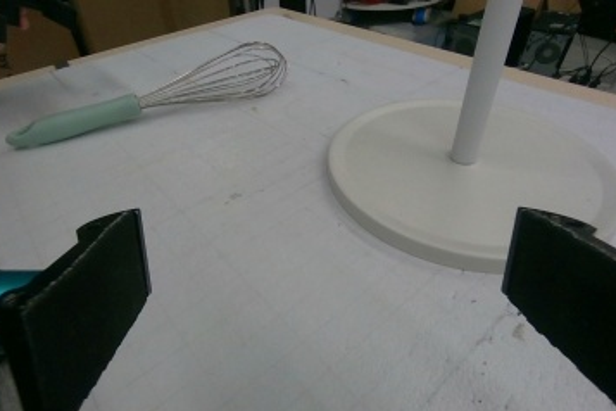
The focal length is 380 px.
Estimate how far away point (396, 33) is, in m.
2.468
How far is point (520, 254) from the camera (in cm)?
8.9
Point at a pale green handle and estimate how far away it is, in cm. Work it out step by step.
Position in the image: (68, 125)
Endpoints: (8, 142), (137, 102)
Size in the image = √((137 − 8)² + (142 − 102)²) = 135 px
Real size ≈ 12.6 cm
Distance = focal length × real size / size in the image = 380 × 12.6 / 135 = 35.5 cm
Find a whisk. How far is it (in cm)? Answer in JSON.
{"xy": [245, 73], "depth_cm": 47.1}
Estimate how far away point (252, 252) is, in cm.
24.3
